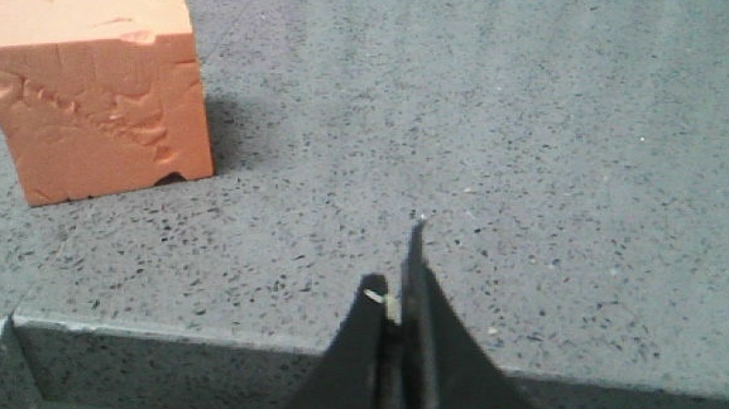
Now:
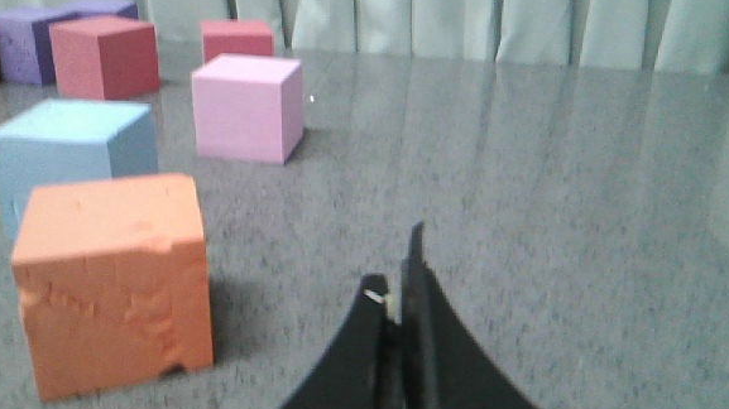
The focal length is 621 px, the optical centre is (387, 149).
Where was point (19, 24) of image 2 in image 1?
out of view
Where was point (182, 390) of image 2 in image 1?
[180, 197]
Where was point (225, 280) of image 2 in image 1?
[224, 99]
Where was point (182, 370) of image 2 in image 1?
[180, 179]
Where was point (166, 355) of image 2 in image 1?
[160, 162]
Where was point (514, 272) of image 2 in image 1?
[535, 96]
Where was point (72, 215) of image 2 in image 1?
[43, 6]
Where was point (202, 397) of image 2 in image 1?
[202, 203]
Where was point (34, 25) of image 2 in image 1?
out of view
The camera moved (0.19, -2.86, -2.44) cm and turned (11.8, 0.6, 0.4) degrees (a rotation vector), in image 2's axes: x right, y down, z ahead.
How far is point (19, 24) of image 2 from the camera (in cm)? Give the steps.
In image 1: out of view, so can't triangulate
Depth ≈ 56.1 cm
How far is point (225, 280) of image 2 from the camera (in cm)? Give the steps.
In image 1: (224, 99)
Lens distortion: small
Without the rotation = (224, 99) rotated by (-11.8, -0.6, -0.4) degrees = (216, 229)
Disparity in y = 229 − 280 = -51 px
Pixels from centre = 229 − 149 = 80 px
Depth = (focal length × move down − pixels from centre × move ahead) ÷ disparity = (621 × (-2.86) − 80 × (-2.44)) ÷ (-51) = (-1776.06 − (-195.2)) ÷ (-51) = -1580.86 ÷ (-51) = 31.0 cm
